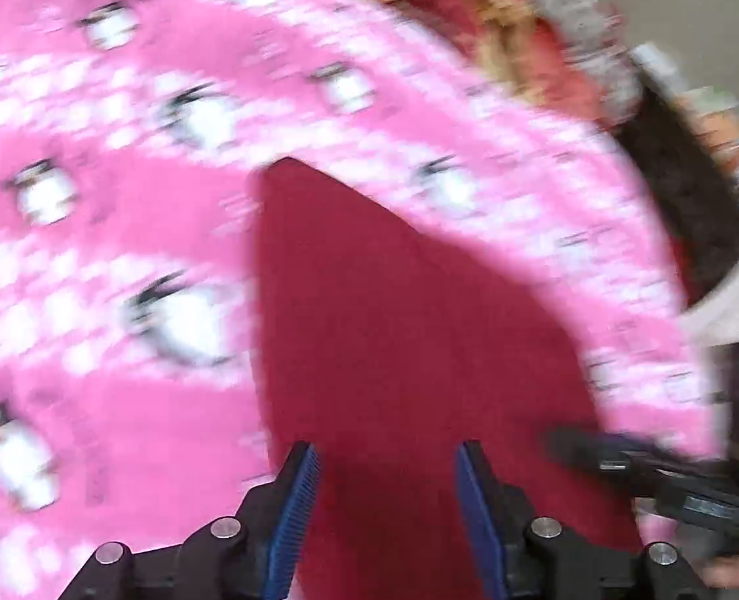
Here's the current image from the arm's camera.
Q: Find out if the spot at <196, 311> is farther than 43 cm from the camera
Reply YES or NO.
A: NO
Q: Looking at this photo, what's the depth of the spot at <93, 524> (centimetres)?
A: Approximately 12.1 cm.
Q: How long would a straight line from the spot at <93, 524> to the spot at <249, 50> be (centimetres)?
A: ~30.8 cm
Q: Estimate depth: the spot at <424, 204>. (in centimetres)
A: Looks like 30.0 cm.
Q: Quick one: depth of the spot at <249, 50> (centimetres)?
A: The camera is 25.1 cm from the spot at <249, 50>.
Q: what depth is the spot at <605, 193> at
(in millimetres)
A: Depth: 514 mm.
